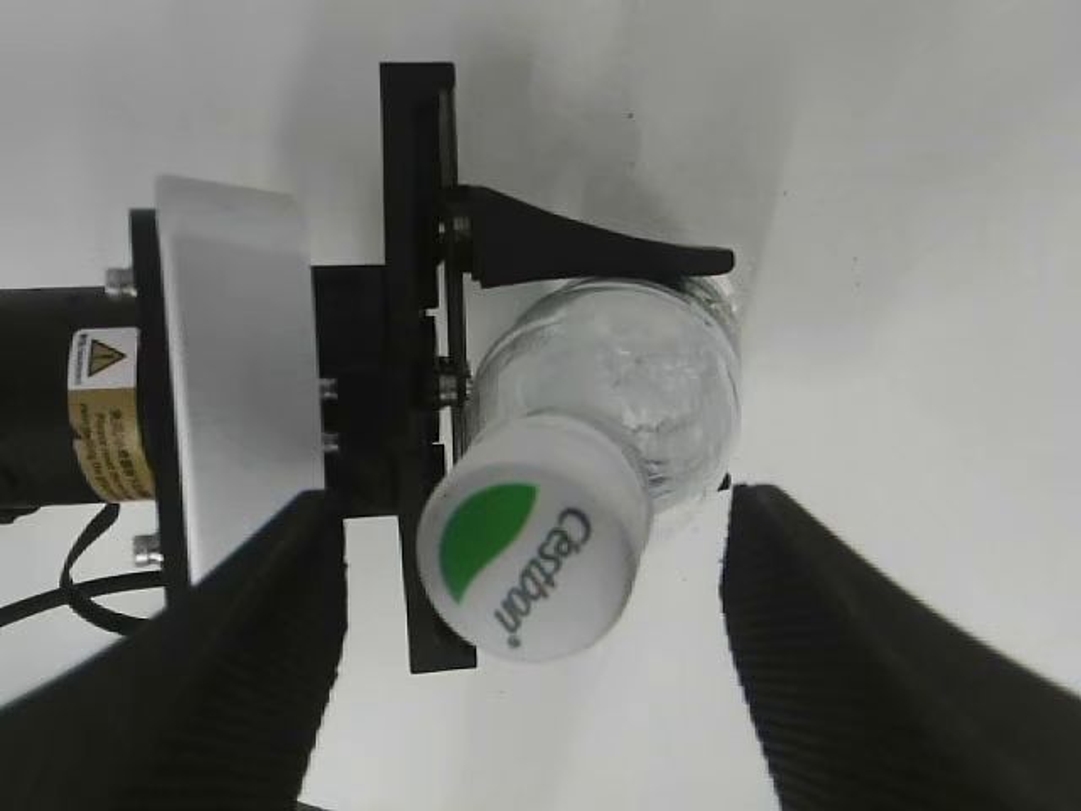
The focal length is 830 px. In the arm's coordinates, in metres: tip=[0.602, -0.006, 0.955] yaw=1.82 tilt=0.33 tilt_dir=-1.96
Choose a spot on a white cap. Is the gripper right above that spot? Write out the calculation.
White cap: at (534, 527)
Where the gripper would land: (537, 549)
Error right in the image ~ 0.000 m
Error up in the image ~ 0.004 m
Image right, in the arm's axes = (cos(yaw), sin(yaw)) = (cos(1.82), sin(1.82)) = (-0.247, 0.969)
Image up, in the arm's axes = (-sin(yaw), cos(yaw)) = (-0.969, -0.247)
Move = error right * image right + error up * image up = 0.000 * (-0.247, 0.969) + 0.004 * (-0.969, -0.247) = (-0.004, -0.001) m
New position = tip + move = (0.602, -0.006) + (-0.004, -0.001) = (0.598, -0.007) m
Length of the move = sqrt((-0.004)**2 + (-0.001)**2) = 0.004 m
Lined up (within 0.02 m)? 0.004 < 0.02, so yes
